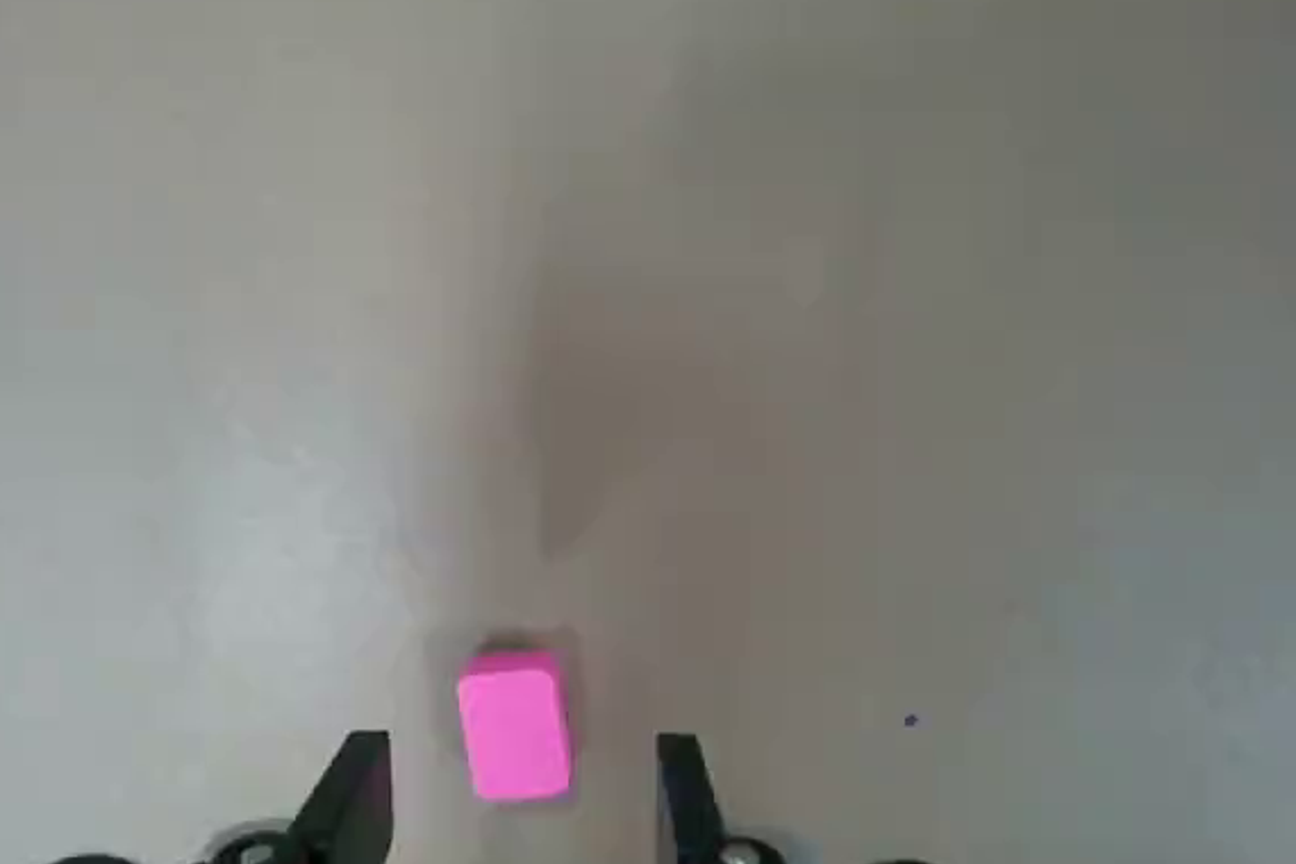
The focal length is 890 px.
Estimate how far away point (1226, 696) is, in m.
0.207
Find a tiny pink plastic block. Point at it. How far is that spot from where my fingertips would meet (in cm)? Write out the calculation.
Where the fingertips would meet: pixel (525, 774), depth ≈ 15.6 cm
Tiny pink plastic block: pixel (510, 692), depth ≈ 20.5 cm
Ahead = object depth - fingertip depth = 20.5 - 15.6 = 4.9 cm
Right of the fingertips ≈ -0.6 cm
Down from the fingertips ≈ -0.3 cm
Straight-line distance = sqrt(ahead^2 + right^2 + down^2) = sqrt(4.9^2 + (-0.6)^2 + (-0.3)^2) = 4.9 cm
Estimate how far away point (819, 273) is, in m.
0.196
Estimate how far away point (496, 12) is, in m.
0.191
